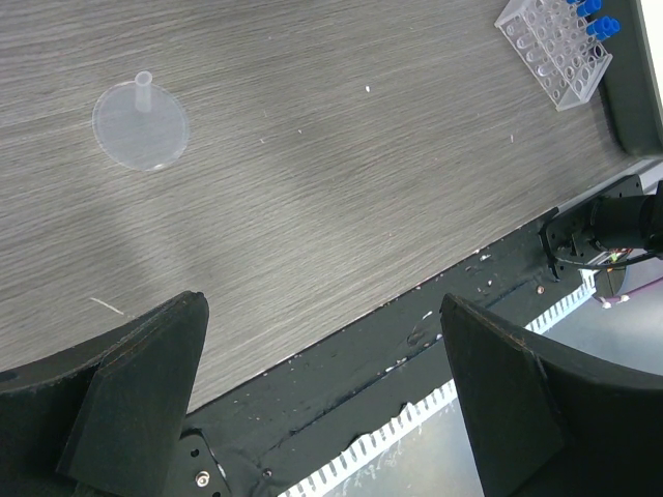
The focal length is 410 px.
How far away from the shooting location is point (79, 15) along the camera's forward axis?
0.896 ft

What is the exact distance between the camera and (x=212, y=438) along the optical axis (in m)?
0.318

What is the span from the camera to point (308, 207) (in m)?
0.347

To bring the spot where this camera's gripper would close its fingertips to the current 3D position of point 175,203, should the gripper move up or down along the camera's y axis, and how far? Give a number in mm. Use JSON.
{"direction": "up", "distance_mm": 53}

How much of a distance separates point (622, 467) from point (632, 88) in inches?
22.35

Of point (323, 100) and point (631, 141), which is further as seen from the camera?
point (631, 141)

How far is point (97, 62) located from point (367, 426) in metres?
0.365

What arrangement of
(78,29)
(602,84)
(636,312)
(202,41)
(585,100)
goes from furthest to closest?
(636,312), (602,84), (585,100), (202,41), (78,29)

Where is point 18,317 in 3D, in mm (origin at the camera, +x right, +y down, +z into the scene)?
(-205, 44, 263)

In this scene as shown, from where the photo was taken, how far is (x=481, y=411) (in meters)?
0.111

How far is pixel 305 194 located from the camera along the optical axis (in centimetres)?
34.6

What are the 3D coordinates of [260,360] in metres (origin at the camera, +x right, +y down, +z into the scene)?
(-0.059, 0.090, 0.334)

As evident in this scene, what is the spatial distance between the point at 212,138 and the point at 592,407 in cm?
30.3

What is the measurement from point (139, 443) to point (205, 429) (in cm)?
24.5

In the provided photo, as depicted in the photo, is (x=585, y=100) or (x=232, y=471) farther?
(x=585, y=100)

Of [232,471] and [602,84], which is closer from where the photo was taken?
[232,471]

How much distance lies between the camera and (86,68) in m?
0.275

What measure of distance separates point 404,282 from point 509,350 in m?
0.300

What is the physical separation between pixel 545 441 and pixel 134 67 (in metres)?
0.325

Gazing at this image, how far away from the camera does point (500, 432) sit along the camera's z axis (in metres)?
0.099

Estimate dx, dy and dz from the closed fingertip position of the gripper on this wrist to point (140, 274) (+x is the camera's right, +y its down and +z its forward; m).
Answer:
(-0.136, -0.001, 0.144)

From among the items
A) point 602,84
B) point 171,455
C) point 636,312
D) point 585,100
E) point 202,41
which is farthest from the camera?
point 636,312

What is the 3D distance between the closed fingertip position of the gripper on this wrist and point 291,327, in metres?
0.203

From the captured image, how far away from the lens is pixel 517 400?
0.090 m

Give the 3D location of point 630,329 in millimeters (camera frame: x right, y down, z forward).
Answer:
(411, 109, 555)

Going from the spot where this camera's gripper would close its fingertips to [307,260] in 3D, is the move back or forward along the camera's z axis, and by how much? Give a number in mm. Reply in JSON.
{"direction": "forward", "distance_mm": 199}

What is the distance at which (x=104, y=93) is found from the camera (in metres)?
0.280
